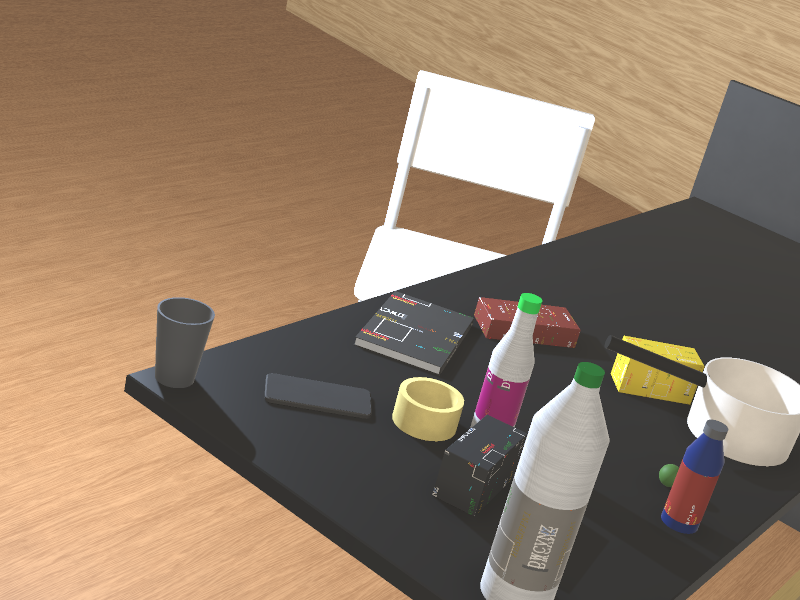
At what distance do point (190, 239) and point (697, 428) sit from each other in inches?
87.10

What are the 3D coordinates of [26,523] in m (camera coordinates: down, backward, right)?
(0.439, -2.451, -0.733)

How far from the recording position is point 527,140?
290.4cm

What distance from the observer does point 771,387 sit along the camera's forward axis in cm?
201.7

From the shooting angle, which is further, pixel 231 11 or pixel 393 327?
pixel 231 11

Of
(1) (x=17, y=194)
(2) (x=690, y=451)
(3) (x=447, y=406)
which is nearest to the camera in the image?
(2) (x=690, y=451)

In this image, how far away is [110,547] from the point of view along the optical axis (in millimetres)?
2444

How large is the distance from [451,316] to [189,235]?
1906mm

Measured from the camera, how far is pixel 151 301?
340.2 centimetres

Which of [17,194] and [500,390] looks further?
[17,194]

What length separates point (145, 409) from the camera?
2.914m

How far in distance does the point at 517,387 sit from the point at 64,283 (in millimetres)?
1978

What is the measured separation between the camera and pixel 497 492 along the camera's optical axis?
65.66 inches

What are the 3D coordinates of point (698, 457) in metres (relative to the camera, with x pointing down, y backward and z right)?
(0.208, -1.648, 0.394)

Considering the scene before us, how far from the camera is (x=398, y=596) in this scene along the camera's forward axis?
8.239ft

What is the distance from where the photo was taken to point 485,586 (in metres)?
1.465

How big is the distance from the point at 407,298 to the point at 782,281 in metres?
0.979
